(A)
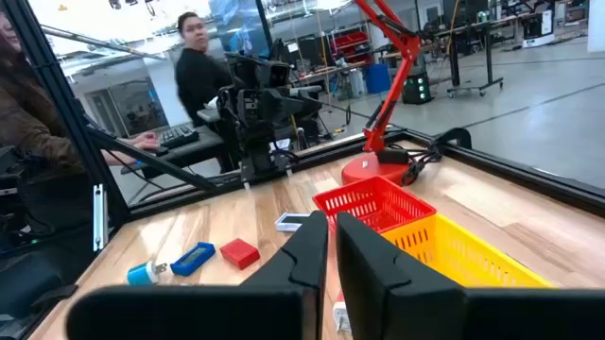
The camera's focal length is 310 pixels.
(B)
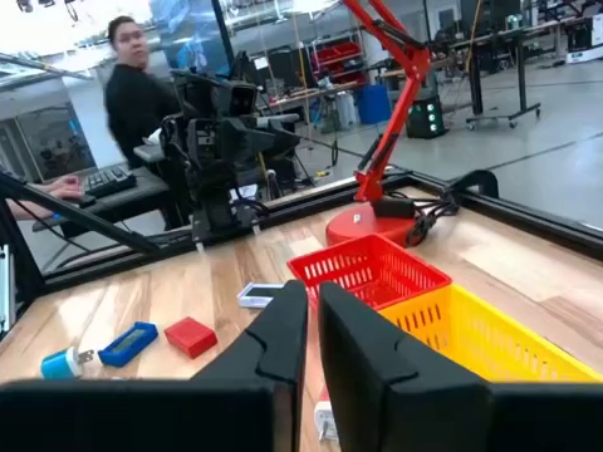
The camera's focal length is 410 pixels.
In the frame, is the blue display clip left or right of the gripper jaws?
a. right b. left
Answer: b
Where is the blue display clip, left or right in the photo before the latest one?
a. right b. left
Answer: b
